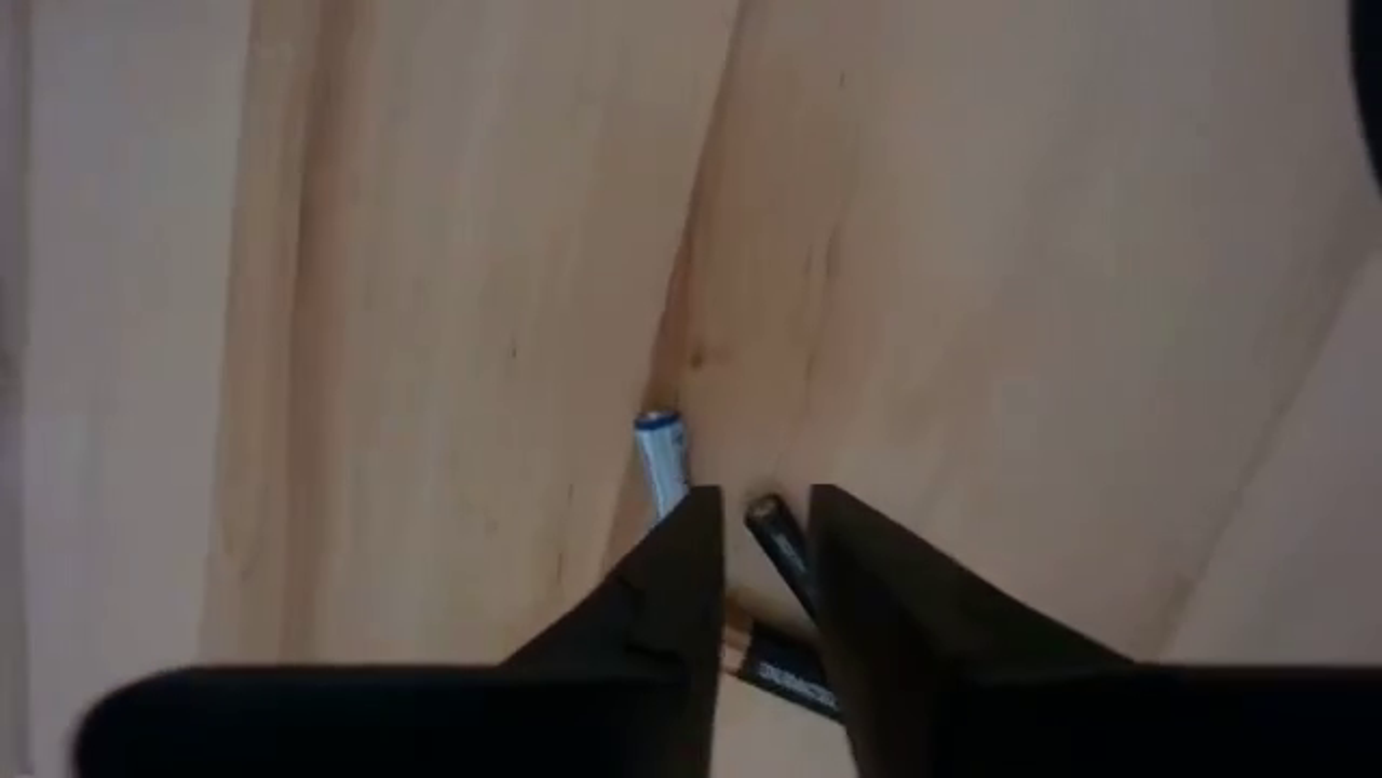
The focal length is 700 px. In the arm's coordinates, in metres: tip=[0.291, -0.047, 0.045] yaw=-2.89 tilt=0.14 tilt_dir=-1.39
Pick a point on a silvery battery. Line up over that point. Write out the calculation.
Silvery battery: at (659, 431)
Going straight down, the gripper lands at: (739, 437)
Offset right in the image ≈ -0.018 m
Offset up in the image ≈ 0.004 m
Image right, in the arm's axes = (cos(yaw), sin(yaw)) = (cos(-2.89), sin(-2.89)) = (-0.969, -0.249)
Image up, in the arm's axes = (-sin(yaw), cos(yaw)) = (0.249, -0.969)
Move = offset right × image right + offset up × image up = -0.018 × (-0.969, -0.249) + 0.004 × (0.249, -0.969) = (0.018, 0.001) m
Target = tip + move = (0.291, -0.047) + (0.018, 0.001) = (0.309, -0.046) m
Distance to move = √(0.018² + 0.001²) = 0.018 m
Lined up before moving (within 0.02 m)? 0.018 < 0.02, so yes
